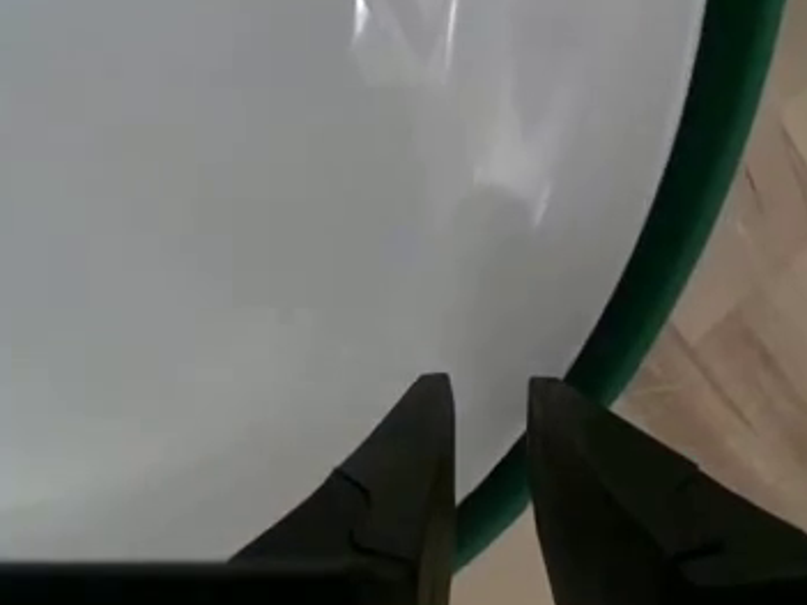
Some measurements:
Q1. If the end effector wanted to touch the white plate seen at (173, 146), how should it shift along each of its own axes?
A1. 5.4 centimetres to the left, 3.3 centimetres up and 3.1 centimetres forward.

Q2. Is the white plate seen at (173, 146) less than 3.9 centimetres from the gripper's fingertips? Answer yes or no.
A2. No.

